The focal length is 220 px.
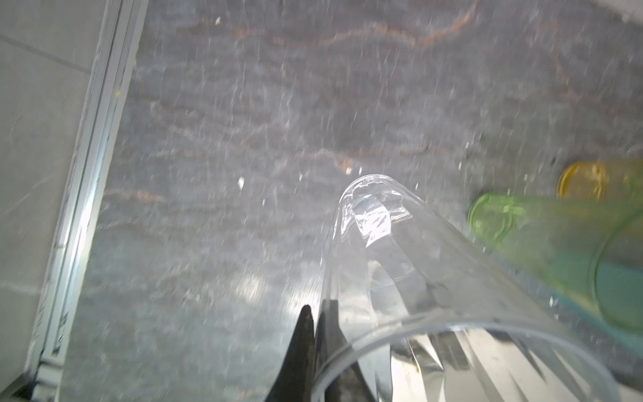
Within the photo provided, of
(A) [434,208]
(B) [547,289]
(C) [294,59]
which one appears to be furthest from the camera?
(B) [547,289]

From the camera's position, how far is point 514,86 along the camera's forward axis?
27.0 cm

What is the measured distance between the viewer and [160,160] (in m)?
0.27

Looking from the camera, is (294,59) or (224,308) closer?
(294,59)

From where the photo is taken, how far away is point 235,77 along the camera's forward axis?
25.7 cm

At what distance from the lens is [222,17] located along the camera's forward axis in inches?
9.83

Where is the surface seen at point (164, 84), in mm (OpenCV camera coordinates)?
(-178, -112, 256)

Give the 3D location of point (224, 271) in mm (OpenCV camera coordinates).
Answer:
(-122, 95, 283)

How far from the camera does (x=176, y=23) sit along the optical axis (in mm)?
249

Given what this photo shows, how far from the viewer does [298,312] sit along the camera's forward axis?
0.29 metres

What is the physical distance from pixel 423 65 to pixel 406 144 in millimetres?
87

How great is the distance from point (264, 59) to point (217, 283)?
260 mm

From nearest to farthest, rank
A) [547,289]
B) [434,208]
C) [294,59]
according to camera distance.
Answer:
[294,59] → [434,208] → [547,289]

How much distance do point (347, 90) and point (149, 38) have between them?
0.745ft

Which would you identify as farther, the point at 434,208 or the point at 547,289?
the point at 547,289

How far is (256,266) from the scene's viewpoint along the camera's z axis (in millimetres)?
284

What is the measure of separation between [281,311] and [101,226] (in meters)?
0.24

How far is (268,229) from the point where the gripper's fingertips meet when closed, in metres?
0.20

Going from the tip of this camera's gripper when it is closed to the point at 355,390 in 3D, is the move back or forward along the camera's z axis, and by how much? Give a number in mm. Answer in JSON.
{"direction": "back", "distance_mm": 39}

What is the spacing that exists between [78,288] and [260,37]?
1.186 ft

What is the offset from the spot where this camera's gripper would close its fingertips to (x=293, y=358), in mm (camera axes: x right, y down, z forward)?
(-7, -5, -29)

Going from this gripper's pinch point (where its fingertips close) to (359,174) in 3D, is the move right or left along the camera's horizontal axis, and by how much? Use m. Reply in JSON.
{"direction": "right", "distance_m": 0.047}

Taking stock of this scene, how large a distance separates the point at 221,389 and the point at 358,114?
1.244ft

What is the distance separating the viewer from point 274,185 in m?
0.27

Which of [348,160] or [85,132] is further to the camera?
[85,132]

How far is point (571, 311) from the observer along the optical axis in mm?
309

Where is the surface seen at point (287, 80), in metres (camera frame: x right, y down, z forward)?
(-0.039, -0.118, 0.259)
